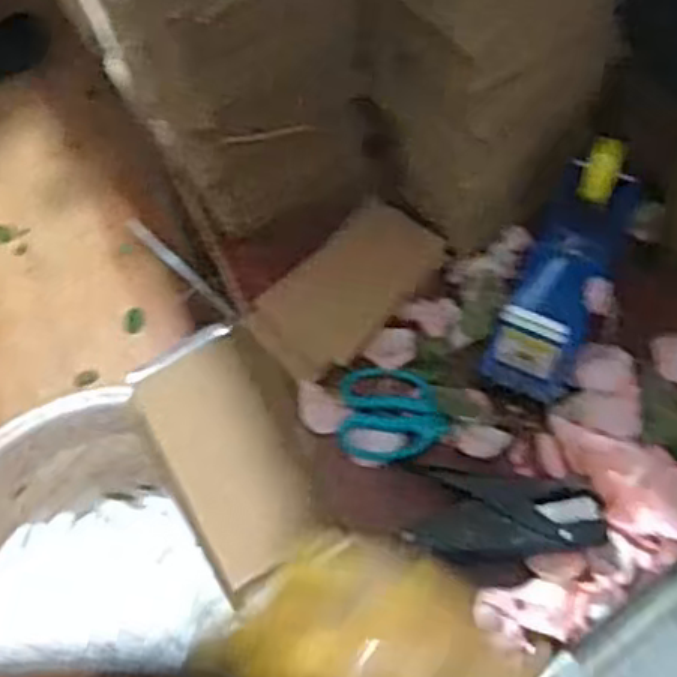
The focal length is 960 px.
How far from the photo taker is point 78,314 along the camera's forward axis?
1.927 metres

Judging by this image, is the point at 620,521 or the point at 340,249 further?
the point at 340,249

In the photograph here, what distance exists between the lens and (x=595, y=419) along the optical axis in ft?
2.473

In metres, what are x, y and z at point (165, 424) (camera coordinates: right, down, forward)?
(-0.166, 0.080, 0.924)

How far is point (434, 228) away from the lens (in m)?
0.833

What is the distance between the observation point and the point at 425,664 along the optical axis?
33.6cm

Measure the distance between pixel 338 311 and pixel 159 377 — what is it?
227 mm

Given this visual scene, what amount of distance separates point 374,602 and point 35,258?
1.725 meters

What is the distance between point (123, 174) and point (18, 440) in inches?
30.09

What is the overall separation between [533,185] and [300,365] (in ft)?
0.809

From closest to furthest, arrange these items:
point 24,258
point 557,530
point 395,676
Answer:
point 395,676, point 557,530, point 24,258

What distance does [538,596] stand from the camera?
0.713m

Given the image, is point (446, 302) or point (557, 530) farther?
point (446, 302)

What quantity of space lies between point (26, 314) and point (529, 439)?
141.3 centimetres

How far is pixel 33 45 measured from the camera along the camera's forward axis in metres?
2.174

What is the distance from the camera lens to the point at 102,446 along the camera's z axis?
4.765 feet

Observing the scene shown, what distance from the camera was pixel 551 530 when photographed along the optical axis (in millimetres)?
705

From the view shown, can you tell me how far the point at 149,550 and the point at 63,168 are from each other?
2.918 feet

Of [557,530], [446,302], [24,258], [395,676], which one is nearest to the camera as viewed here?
[395,676]

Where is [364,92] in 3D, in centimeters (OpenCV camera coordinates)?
(2.1, -20.4, 77.5)

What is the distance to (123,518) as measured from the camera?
1.432m

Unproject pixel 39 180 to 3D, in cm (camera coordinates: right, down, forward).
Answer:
(-62.7, -33.0, 195.1)
